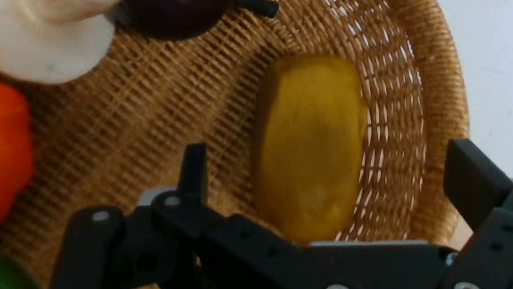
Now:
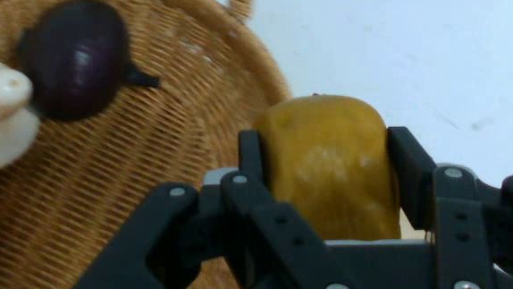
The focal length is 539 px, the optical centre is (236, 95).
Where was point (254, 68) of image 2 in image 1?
[399, 13]
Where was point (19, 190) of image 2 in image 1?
[74, 116]
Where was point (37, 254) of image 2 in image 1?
[89, 204]
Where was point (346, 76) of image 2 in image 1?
[484, 46]
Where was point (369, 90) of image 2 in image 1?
[509, 69]
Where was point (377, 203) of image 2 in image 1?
out of view
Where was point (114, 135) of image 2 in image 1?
[201, 69]
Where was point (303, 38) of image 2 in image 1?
out of view
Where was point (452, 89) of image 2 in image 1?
out of view
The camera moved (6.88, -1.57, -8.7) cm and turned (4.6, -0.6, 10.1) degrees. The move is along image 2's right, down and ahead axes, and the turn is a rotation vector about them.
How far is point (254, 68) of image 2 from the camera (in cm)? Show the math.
Same point in image 1: (399, 13)
Lens distortion: small
With the camera's turn undone = (399, 13) rotated by (-4.6, 0.6, -10.1) degrees = (390, 29)
Shift in x = 390 - 254 = 136 px
Pixels from centre = 390 - 236 = 154 px
Depth = (focal length · move right - pixels from centre · move ahead) / shift = (539 · 6.88 - 154 · (-8.7)) / 136 = (3708.32 - (-1339.8)) / 136 = 5048.12 / 136 = 37.1 cm
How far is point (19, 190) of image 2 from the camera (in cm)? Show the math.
Same point in image 1: (74, 116)
Lens distortion: small
With the camera's turn undone = (74, 116) rotated by (-4.6, 0.6, -10.1) degrees = (89, 187)
Shift in x = 89 - 19 = 70 px
Pixels from centre = 89 - 236 = -147 px
Depth = (focal length · move right - pixels from centre · move ahead) / shift = (539 · 6.88 - (-147) · (-8.7)) / 70 = (3708.32 - 1278.9) / 70 = 2429.42 / 70 = 34.7 cm
